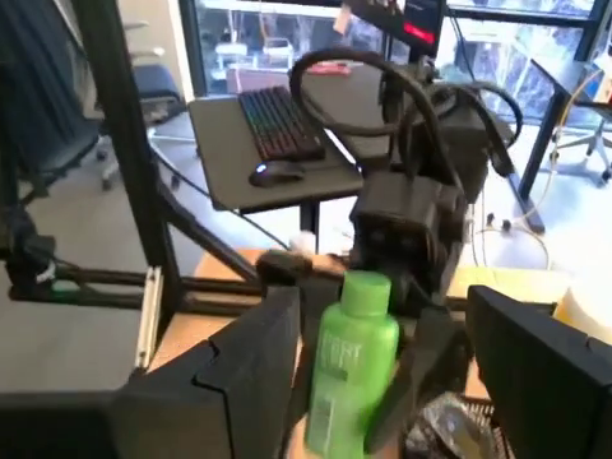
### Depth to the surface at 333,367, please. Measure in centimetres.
19.2 centimetres

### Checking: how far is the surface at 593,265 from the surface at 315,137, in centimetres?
190.1 centimetres

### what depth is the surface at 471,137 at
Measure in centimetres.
25.7 centimetres

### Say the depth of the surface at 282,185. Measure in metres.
0.963 metres

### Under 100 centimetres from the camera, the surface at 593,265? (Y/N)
N

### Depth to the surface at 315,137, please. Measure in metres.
1.090 metres

